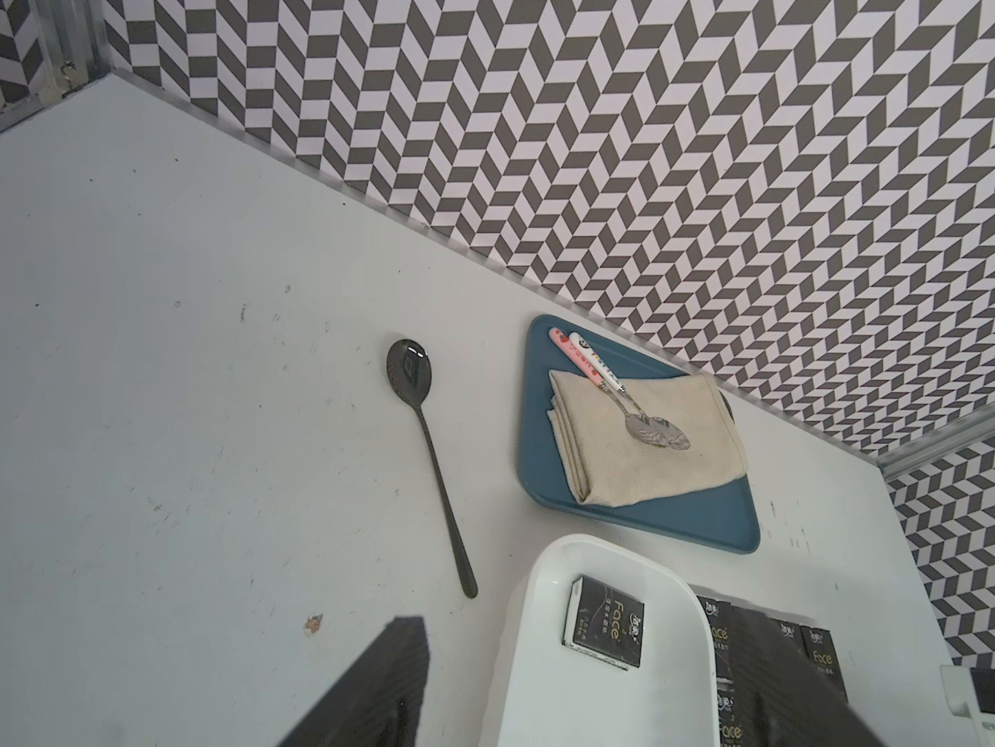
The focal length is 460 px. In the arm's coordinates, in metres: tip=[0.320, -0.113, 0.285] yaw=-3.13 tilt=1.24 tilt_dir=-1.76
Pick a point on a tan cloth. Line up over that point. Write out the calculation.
Tan cloth: pixel (621, 470)
Going straight down, the gripper lands at: (312, 726)
Error right in the image ≈ 0.225 m
Error up in the image ≈ 0.200 m
Image right, in the arm's axes = (cos(yaw), sin(yaw)) = (cos(-3.13), sin(-3.13)) = (-1.000, -0.012)
Image up, in the arm's axes = (-sin(yaw), cos(yaw)) = (0.012, -1.000)
Move = error right · image right + error up · image up = 0.225 · (-1.000, -0.012) + 0.200 · (0.012, -1.000) = (-0.223, -0.203) m
New position = tip + move = (0.320, -0.113) + (-0.223, -0.203) = (0.097, -0.316) m
Length of the move = √((-0.223)² + (-0.203)²) = 0.302 m
Already lined up (within 0.02 m)? 0.302 ≥ 0.02, so no
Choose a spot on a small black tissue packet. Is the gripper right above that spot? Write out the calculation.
Small black tissue packet: pixel (607, 616)
Going straight down, the gripper lands at: (312, 726)
Error right in the image ≈ 0.196 m
Error up in the image ≈ 0.072 m
Image right, in the arm's axes = (cos(yaw), sin(yaw)) = (cos(-3.13), sin(-3.13)) = (-1.000, -0.012)
Image up, in the arm's axes = (-sin(yaw), cos(yaw)) = (0.012, -1.000)
Move = error right · image right + error up · image up = 0.196 · (-1.000, -0.012) + 0.072 · (0.012, -1.000) = (-0.195, -0.074) m
New position = tip + move = (0.320, -0.113) + (-0.195, -0.074) = (0.125, -0.187) m
Length of the move = √((-0.195)² + (-0.074)²) = 0.209 m
Lined up (within 0.02 m)? 0.209 ≥ 0.02, so no
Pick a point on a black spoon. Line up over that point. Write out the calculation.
Black spoon: pixel (405, 361)
Going straight down, the gripper lands at: (312, 726)
Error right in the image ≈ -0.002 m
Error up in the image ≈ 0.246 m
Image right, in the arm's axes = (cos(yaw), sin(yaw)) = (cos(-3.13), sin(-3.13)) = (-1.000, -0.012)
Image up, in the arm's axes = (-sin(yaw), cos(yaw)) = (0.012, -1.000)
Move = error right · image right + error up · image up = -0.002 · (-1.000, -0.012) + 0.246 · (0.012, -1.000) = (0.005, -0.246) m
New position = tip + move = (0.320, -0.113) + (0.005, -0.246) = (0.325, -0.359) m
Length of the move = √(0.005² + (-0.246)²) = 0.246 m
Already lined up (within 0.02 m)? 0.246 ≥ 0.02, so no
